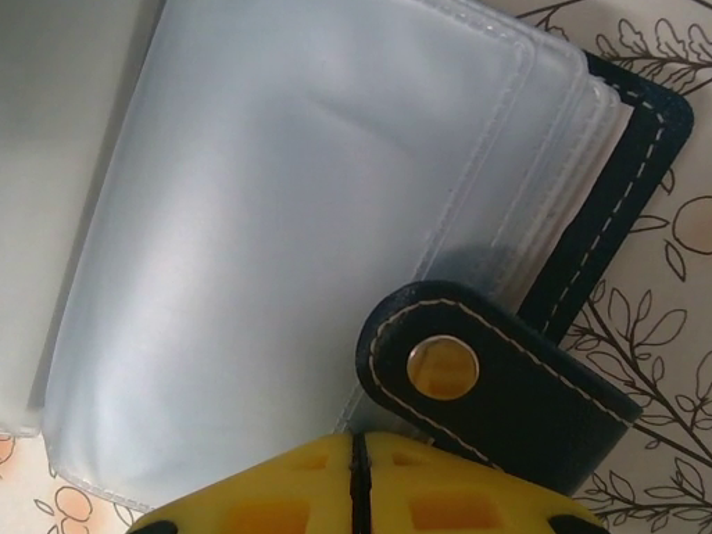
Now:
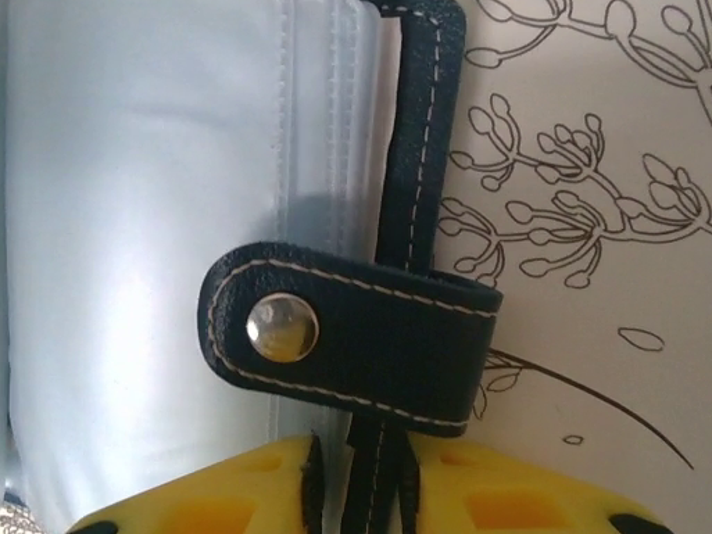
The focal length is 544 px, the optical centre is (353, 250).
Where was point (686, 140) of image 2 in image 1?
out of view
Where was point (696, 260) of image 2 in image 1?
out of view
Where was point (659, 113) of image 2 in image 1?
out of view
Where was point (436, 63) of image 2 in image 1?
moved
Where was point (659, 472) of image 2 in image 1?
out of view
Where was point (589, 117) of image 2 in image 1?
out of view
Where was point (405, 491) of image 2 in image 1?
on the gripper
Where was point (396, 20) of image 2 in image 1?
moved
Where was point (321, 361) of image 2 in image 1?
moved
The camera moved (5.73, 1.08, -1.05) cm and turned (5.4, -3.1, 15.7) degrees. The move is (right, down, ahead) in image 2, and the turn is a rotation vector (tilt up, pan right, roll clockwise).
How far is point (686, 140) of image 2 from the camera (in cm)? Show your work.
Same point in image 1: out of view, so can't triangulate
Estimated depth ≈ 7.8 cm
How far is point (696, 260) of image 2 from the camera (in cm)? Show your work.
Same point in image 1: out of view, so can't triangulate
Estimated depth ≈ 8.0 cm
